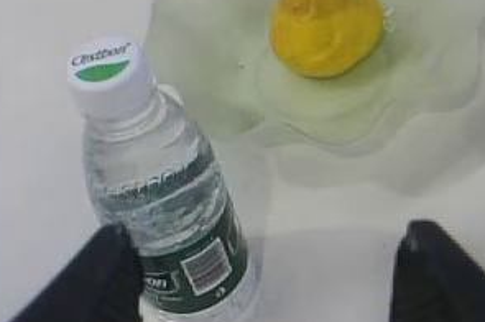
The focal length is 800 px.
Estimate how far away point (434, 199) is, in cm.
45.4
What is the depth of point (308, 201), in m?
0.470
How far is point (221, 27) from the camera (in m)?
0.562
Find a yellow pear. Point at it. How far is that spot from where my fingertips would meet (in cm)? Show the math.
Where the fingertips would meet: at (260, 245), depth ≈ 12.1 cm
Yellow pear: at (327, 13), depth ≈ 49.1 cm
Forward = object depth − fingertip depth = 49.1 − 12.1 = 37.0 cm
Right of the fingertips ≈ 3.8 cm
Down from the fingertips ≈ -6.4 cm
Straight-line distance = √(forward² + right² + down²) = √(37.0² + 3.8² + (-6.4)²) = 37.7 cm
